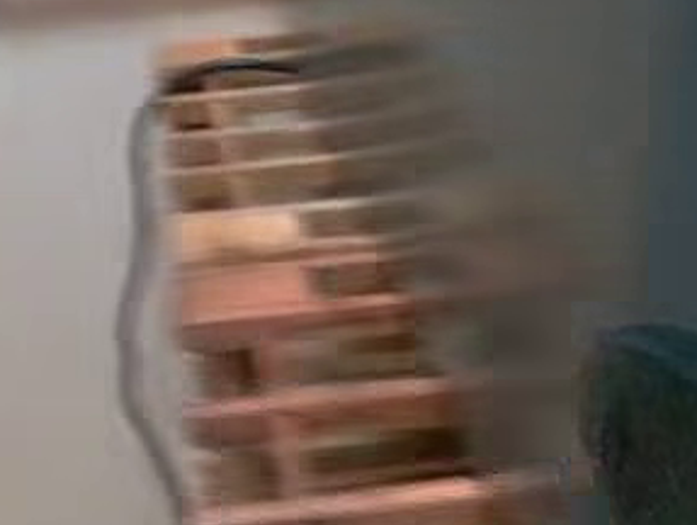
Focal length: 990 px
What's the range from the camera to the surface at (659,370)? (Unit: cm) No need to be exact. 9 cm
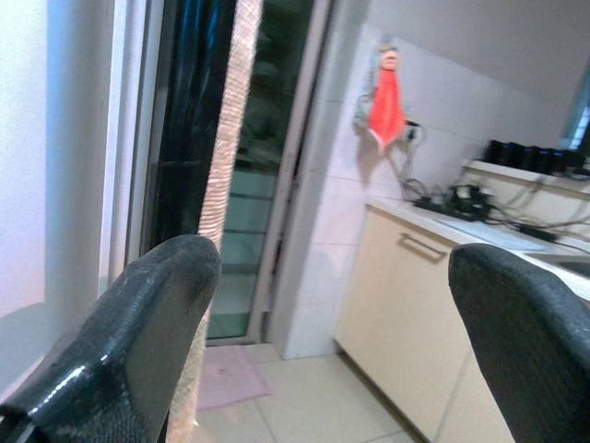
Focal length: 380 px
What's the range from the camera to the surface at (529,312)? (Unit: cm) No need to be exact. 7 cm
